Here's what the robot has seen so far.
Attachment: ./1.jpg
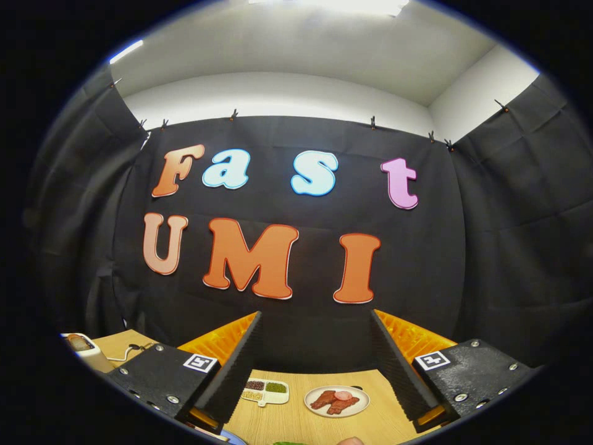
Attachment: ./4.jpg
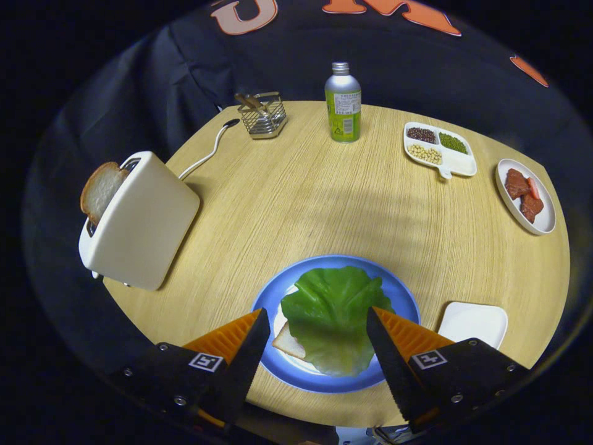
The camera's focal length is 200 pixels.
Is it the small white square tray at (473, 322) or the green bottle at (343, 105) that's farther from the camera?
the green bottle
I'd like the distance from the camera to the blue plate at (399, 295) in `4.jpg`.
8 inches
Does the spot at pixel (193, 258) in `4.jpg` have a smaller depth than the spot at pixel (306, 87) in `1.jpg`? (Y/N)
Y
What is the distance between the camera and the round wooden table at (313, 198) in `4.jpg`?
12 inches
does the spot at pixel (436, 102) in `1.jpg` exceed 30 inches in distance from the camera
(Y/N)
Y
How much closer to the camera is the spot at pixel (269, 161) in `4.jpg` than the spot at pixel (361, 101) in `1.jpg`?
50 inches
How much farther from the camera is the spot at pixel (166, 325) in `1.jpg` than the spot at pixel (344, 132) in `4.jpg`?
14 inches
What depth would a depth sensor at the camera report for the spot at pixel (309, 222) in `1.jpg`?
29 inches
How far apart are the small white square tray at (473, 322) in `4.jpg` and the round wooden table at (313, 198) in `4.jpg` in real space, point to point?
13 inches
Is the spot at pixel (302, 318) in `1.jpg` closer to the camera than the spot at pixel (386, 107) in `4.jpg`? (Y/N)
N
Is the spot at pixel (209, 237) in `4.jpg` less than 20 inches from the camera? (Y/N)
Y
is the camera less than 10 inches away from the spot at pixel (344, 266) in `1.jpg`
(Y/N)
N
